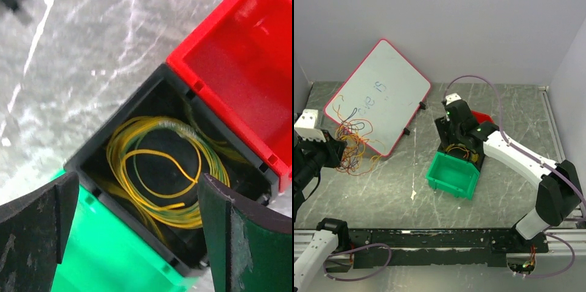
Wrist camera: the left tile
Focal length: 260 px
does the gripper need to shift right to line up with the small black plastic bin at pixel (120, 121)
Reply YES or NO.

NO

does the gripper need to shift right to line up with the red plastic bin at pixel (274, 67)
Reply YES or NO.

YES

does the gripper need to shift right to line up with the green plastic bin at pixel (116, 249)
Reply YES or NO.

NO

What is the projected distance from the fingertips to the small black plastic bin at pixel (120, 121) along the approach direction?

~71 mm

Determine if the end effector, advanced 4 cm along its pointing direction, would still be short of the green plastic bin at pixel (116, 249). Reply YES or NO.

NO

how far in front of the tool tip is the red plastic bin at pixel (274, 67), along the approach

~178 mm

